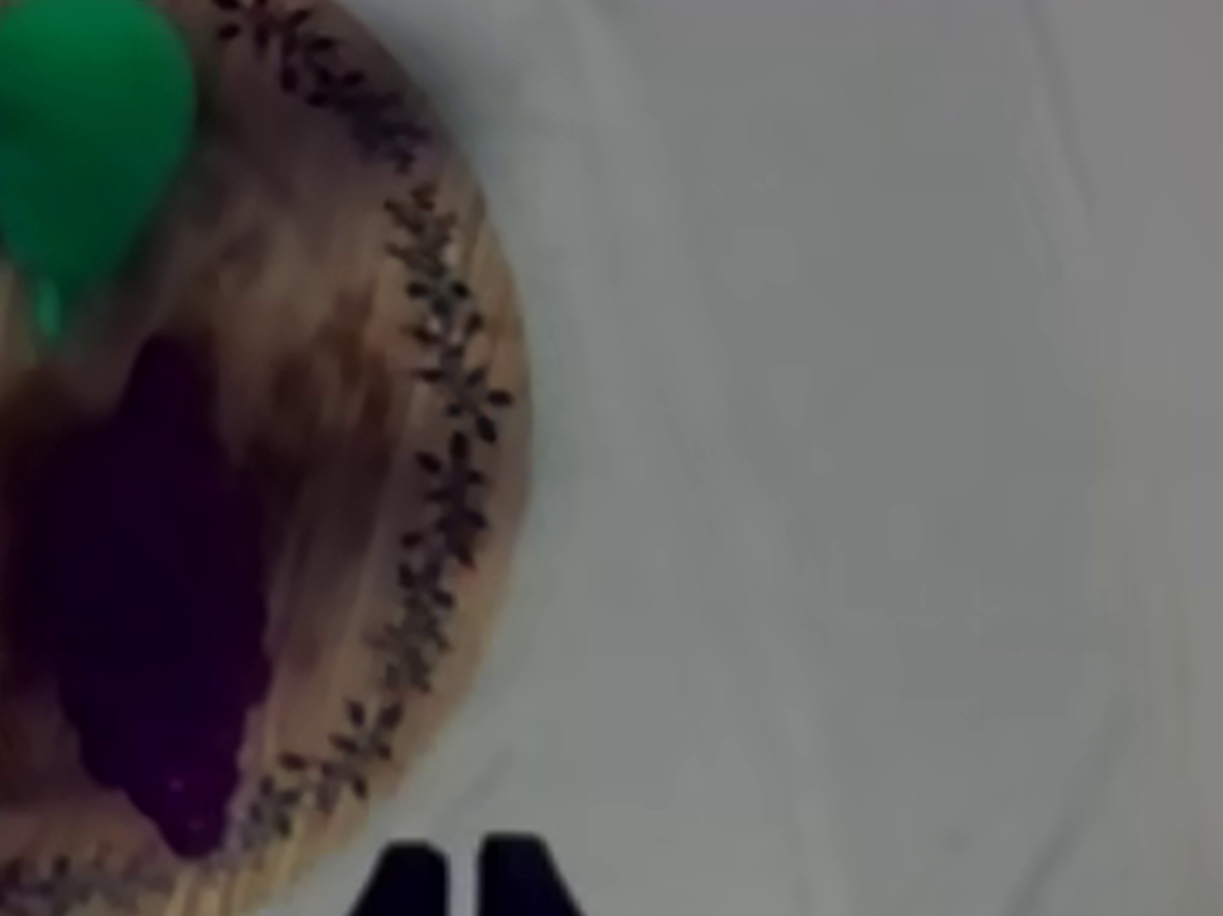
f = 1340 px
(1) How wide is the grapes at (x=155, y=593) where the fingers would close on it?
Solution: about 6.1 cm
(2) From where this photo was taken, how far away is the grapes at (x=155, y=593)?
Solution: about 31.3 cm
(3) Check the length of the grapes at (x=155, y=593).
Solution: about 11.8 cm
